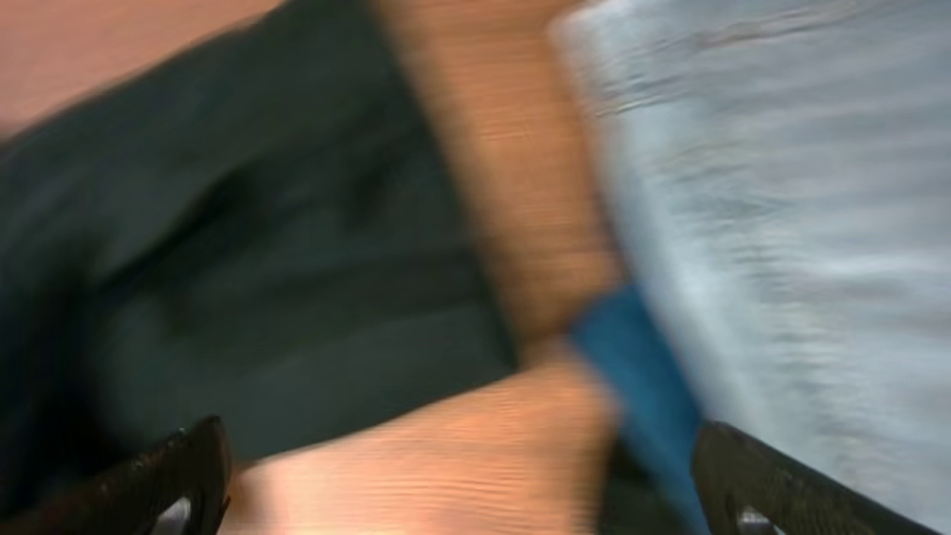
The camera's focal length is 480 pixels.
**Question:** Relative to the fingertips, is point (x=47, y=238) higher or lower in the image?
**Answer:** Point (x=47, y=238) is higher in the image.

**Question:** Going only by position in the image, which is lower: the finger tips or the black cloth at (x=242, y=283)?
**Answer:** In the image, the finger tips appear lower than the black cloth at (x=242, y=283).

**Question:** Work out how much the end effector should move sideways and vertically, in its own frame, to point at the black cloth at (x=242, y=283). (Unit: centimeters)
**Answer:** You'd move 13.3 centimeters to the left and 5.3 centimeters down.

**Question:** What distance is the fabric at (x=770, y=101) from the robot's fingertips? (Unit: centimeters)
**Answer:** It measures 19.2 centimeters.

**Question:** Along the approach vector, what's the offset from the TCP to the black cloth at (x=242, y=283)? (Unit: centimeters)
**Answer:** 17.6 centimeters or so.

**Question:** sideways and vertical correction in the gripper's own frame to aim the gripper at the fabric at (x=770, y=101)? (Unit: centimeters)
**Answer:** In the gripper's own frame, pointing the fingers straight at the fabric at (x=770, y=101) calls for a shift of 12.4 centimeters to the right and 5.1 centimeters up.

